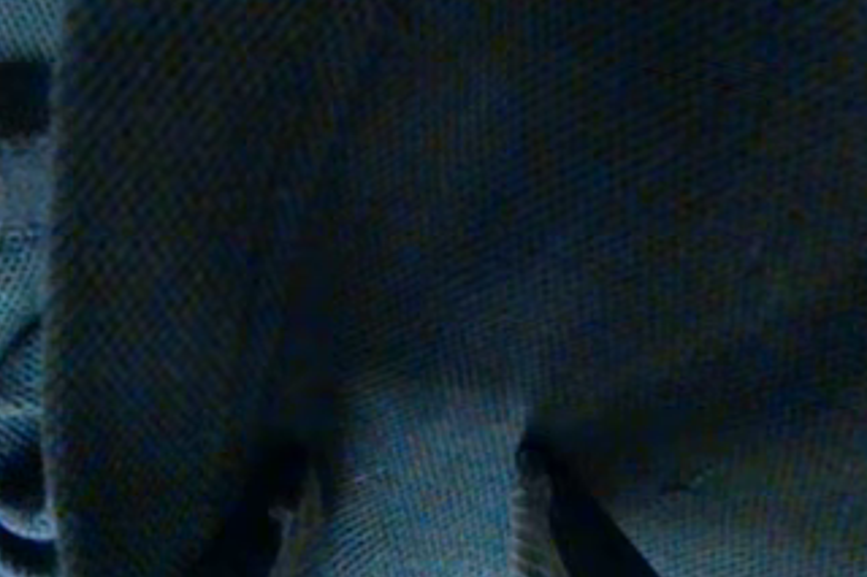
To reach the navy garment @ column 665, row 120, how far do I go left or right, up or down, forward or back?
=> It's 2.5 cm right, 4.2 cm up and 1.0 cm forward.
